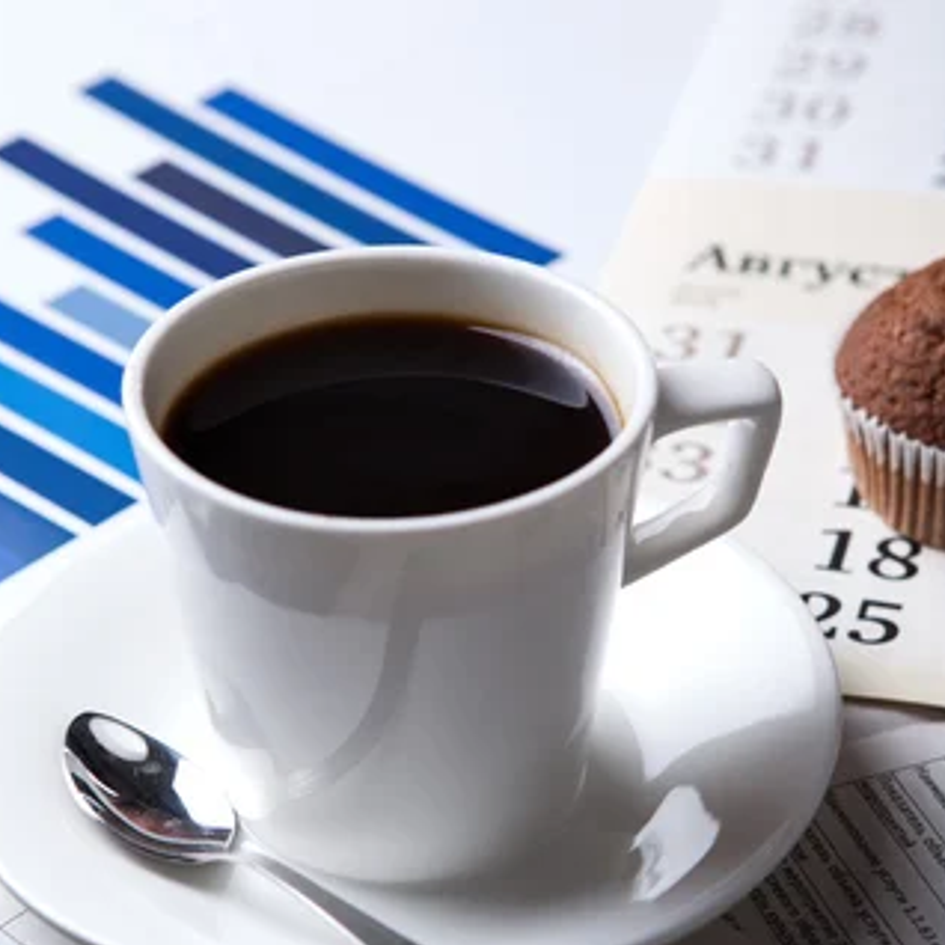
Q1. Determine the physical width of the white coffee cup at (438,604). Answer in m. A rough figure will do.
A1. 0.09 metres.

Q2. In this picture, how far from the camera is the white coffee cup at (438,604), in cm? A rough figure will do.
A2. 45 centimetres.

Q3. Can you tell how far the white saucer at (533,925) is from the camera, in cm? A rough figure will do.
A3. 47 centimetres.

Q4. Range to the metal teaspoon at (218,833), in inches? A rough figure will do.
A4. 19 inches.

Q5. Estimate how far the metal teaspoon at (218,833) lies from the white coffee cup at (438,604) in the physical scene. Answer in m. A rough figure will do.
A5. 0.06 metres.

